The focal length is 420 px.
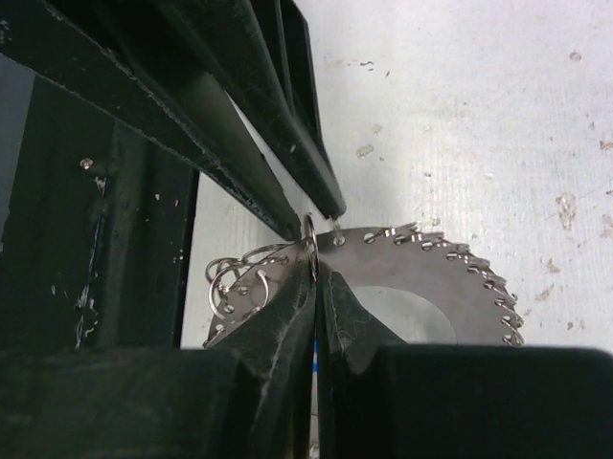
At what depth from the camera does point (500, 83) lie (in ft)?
0.841

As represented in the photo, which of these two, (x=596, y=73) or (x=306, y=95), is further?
(x=596, y=73)

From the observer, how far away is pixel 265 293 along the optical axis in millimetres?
165

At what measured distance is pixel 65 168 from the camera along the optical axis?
0.963ft

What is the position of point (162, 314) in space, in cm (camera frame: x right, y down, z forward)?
(-8.9, 5.3, 26.1)

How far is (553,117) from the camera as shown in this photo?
246mm

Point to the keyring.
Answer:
(433, 273)

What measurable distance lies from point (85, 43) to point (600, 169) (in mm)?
262

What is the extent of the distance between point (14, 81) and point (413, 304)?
0.331 meters

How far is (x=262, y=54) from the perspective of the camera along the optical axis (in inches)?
4.36

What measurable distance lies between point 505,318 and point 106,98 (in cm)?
16.8

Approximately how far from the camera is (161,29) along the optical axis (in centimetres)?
11.4

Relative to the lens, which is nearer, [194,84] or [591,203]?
[194,84]

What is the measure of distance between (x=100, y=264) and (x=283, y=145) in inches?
7.99

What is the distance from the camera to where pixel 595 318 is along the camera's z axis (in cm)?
21.8

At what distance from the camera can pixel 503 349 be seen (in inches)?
1.34

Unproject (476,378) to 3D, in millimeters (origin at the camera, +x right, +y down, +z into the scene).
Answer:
(13, 12, 32)

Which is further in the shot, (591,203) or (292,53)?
(591,203)
